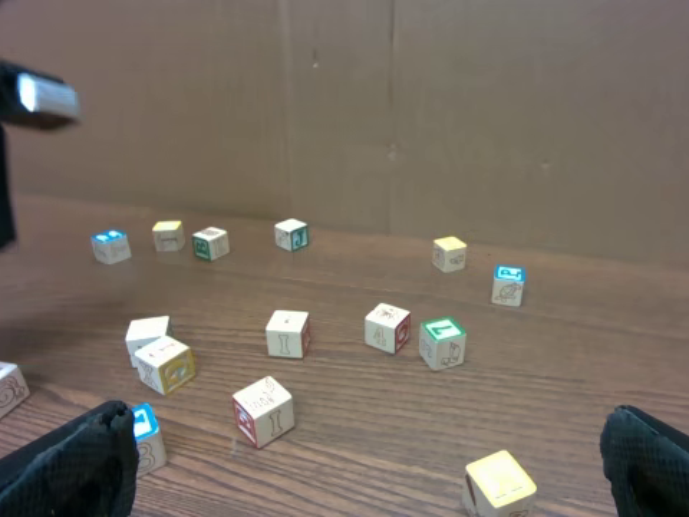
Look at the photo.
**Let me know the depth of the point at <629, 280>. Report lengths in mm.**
505 mm

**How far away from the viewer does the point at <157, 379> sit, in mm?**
364 mm

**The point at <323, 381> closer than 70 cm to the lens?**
Yes

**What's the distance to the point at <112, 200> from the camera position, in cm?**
80.5 cm

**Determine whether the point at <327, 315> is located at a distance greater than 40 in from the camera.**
No

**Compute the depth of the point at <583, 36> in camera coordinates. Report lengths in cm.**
46.9 cm

